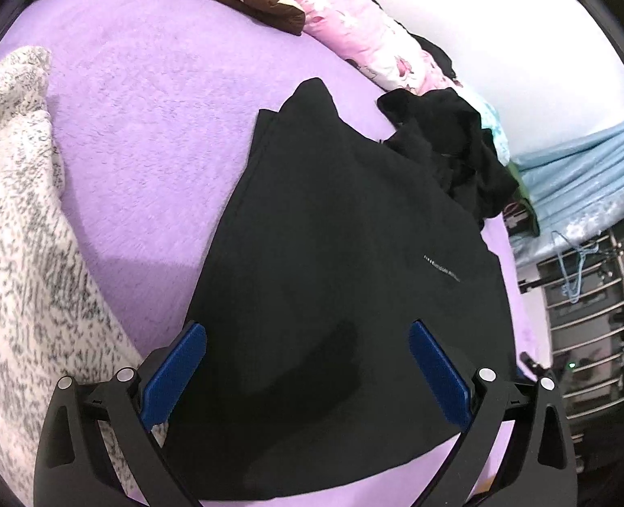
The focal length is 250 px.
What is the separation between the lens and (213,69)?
0.229 meters

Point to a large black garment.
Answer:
(334, 244)

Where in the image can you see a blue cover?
[572, 182]

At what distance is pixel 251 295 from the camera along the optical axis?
143 mm

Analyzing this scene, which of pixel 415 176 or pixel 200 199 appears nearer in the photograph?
pixel 200 199

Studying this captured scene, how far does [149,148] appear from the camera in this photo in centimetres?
15.6

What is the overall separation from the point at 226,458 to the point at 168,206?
0.169 m

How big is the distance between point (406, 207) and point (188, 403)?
0.272m

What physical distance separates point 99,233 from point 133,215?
28 mm

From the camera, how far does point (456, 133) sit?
500mm

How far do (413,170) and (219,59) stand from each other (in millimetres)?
290

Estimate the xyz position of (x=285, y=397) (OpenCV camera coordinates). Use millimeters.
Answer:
(-16, 88, 133)

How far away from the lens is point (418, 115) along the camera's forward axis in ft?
1.389

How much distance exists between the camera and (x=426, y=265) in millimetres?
274

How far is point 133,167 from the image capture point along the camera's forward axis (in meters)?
0.144

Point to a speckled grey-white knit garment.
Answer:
(29,252)

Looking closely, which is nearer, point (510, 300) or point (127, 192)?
point (127, 192)

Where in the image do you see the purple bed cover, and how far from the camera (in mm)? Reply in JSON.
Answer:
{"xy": [147, 146], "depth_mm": 156}

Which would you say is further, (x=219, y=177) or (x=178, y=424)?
(x=219, y=177)

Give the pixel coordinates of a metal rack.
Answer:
[585,317]

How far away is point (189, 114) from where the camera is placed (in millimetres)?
190

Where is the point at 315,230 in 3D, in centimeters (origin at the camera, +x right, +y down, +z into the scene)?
(0.2, -1.6, 17.8)
